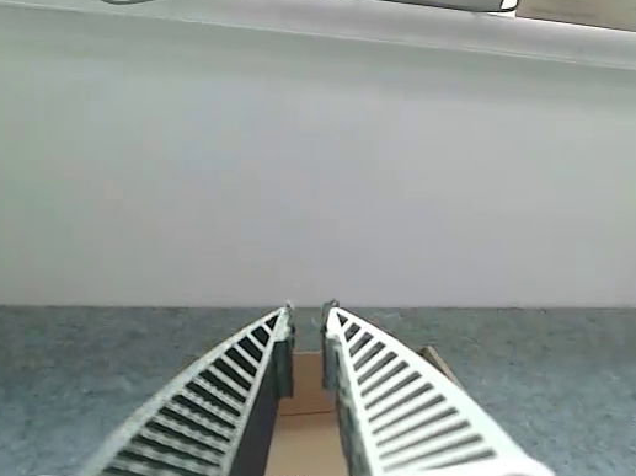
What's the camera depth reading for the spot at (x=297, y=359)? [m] 0.360 m
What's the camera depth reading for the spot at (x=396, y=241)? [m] 0.520 m
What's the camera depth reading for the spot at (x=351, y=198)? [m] 0.496 m
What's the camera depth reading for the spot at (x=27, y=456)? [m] 0.325 m
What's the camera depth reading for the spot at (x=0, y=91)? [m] 0.418 m
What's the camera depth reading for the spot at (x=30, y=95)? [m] 0.422 m
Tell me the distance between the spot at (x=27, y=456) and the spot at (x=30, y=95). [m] 0.260 m
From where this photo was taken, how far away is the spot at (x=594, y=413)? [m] 0.416 m
